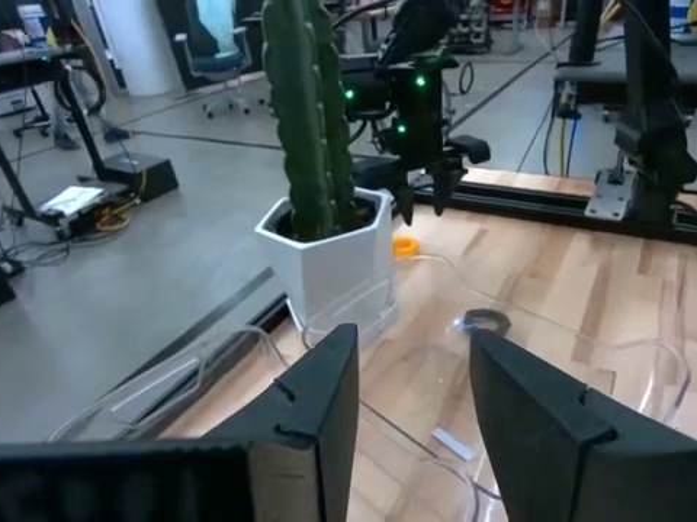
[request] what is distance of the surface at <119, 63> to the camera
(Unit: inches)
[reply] approx. 216.6 inches
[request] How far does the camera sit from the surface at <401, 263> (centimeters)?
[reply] approx. 65.0 centimeters
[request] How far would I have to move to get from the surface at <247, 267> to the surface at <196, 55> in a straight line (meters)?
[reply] approx. 3.423 meters
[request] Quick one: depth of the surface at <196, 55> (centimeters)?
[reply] approx. 489.3 centimeters
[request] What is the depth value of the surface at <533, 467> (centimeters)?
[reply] approx. 7.2 centimeters
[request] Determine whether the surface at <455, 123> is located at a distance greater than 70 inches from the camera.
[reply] yes
